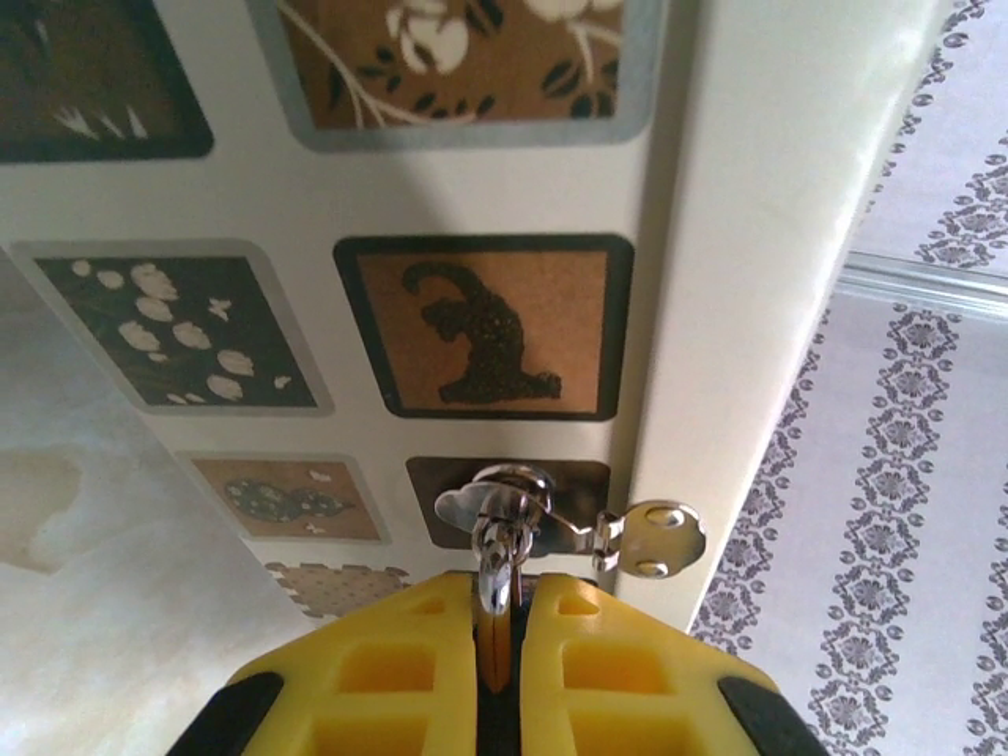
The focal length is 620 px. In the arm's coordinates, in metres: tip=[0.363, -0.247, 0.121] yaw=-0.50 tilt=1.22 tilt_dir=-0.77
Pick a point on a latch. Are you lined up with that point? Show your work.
Latch: pixel (509, 511)
Where the gripper would land, going straight down: (301, 537)
Offset right in the image: about 0.003 m
Offset up in the image: about 0.020 m
Image right, in the arm's axes = (cos(yaw), sin(yaw)) = (cos(-0.50), sin(-0.50)) = (0.878, -0.479)
Image up, in the arm's axes = (-sin(yaw), cos(yaw)) = (0.479, 0.878)
Move = offset right * image right + offset up * image up = 0.003 * (0.878, -0.479) + 0.020 * (0.479, 0.878) = (0.012, 0.016) m
Goal = tip + move = (0.363, -0.247) + (0.012, 0.016) = (0.375, -0.231) m
Distance to move = sqrt(0.012^2 + 0.016^2) = 0.02000 m
Lined up (within 0.02 m)? 0.02000 >= 0.02, so no
